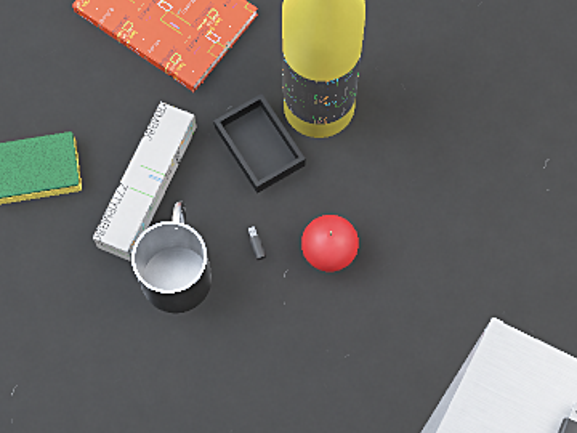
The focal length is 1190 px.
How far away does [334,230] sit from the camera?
1.37 meters

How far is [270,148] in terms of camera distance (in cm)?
146.3

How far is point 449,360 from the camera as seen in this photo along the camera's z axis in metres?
1.38

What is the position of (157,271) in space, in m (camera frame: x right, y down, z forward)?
(-0.155, 0.066, 1.408)

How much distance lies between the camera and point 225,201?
4.733 ft

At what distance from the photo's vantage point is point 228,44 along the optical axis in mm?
1504

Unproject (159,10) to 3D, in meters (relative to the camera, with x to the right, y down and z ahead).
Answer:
(-0.163, -0.260, 1.512)

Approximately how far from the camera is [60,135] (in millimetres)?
1447

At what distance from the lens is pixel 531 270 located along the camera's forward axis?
141.2 centimetres

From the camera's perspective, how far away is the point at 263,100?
146.3 cm

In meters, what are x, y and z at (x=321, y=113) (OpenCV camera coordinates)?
(0.038, -0.121, 1.402)

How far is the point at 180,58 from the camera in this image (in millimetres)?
1489
